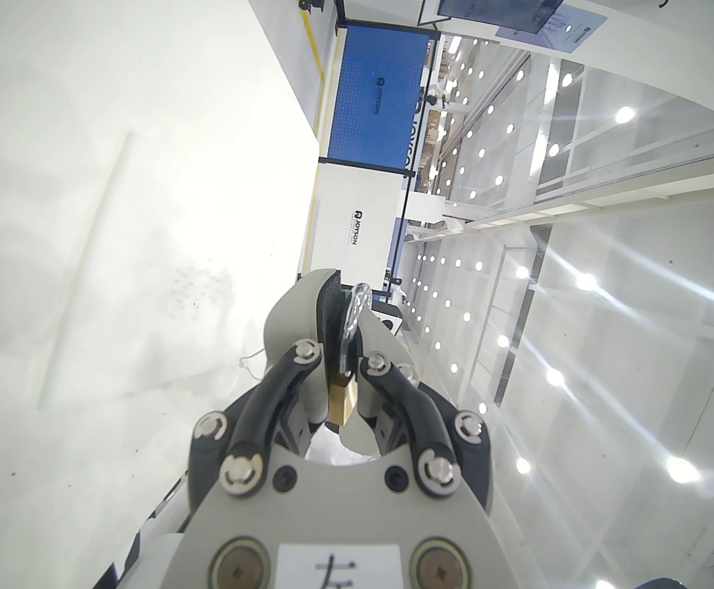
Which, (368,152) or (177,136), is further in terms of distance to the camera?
(368,152)

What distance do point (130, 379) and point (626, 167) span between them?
18.511ft

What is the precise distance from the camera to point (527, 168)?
4.984 meters

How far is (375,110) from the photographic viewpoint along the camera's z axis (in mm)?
2742

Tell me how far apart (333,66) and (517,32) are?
179.3 centimetres

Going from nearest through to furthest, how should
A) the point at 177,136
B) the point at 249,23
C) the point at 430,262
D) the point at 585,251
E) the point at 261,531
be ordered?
1. the point at 261,531
2. the point at 177,136
3. the point at 249,23
4. the point at 585,251
5. the point at 430,262

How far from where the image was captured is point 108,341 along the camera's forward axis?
7.80 inches

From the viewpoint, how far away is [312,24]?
1997 millimetres

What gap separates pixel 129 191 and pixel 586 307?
17.945 feet

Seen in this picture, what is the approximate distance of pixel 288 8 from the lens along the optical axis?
1.568 m

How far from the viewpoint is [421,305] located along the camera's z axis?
8.057 meters

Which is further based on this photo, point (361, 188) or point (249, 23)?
point (361, 188)

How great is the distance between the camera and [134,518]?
0.267 m

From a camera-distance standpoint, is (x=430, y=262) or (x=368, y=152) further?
(x=430, y=262)

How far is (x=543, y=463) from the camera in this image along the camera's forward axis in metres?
4.197

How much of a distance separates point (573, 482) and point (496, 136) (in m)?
6.756

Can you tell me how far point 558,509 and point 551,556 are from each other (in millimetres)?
753

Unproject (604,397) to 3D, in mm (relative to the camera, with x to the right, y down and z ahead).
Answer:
(3668, 1474, 3554)

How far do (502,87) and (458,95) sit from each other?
3.471ft

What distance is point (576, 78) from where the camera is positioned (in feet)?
13.816

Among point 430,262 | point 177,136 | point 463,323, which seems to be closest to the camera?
point 177,136

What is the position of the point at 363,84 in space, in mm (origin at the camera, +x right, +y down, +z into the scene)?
(170, -2183, 2698)

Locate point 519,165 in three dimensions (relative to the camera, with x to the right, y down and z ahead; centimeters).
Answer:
(345.0, -257.0, 518.7)
